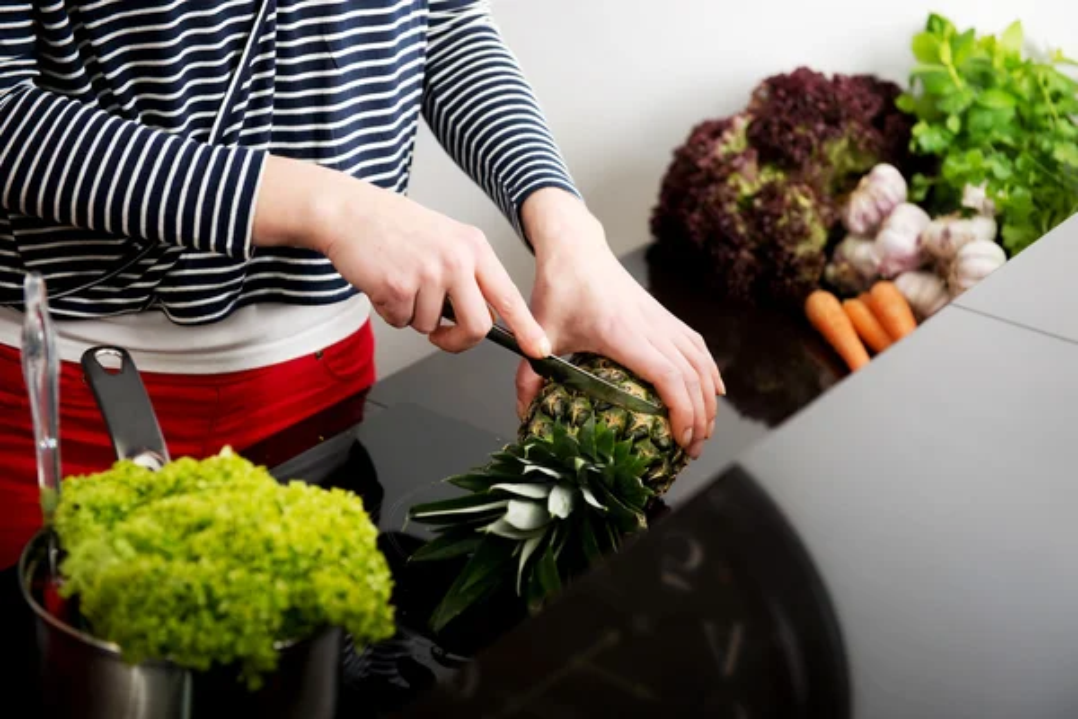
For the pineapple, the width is 10 cm.
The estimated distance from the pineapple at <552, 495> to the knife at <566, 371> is 18 cm.
